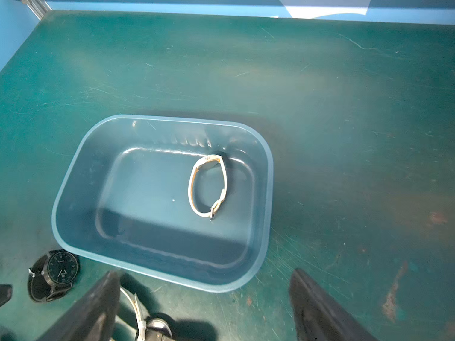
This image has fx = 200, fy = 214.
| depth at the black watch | 25 cm. |
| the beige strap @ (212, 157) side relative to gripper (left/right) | Right. |
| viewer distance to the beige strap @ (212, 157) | 26 cm. |
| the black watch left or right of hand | Left. |
